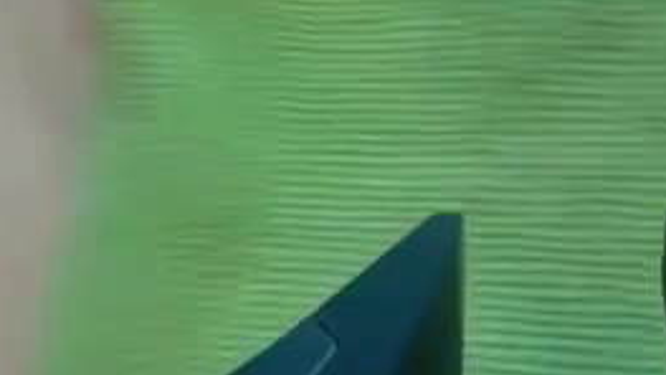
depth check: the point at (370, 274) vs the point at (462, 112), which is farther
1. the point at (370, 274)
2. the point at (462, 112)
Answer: 2. the point at (462, 112)
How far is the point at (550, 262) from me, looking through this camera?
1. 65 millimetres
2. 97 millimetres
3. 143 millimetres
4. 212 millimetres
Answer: 3. 143 millimetres
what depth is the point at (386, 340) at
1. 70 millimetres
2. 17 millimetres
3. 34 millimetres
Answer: 1. 70 millimetres
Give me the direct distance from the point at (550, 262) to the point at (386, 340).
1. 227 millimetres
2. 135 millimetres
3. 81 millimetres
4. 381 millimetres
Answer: 3. 81 millimetres
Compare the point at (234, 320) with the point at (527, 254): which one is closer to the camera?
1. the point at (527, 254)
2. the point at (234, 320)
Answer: 1. the point at (527, 254)
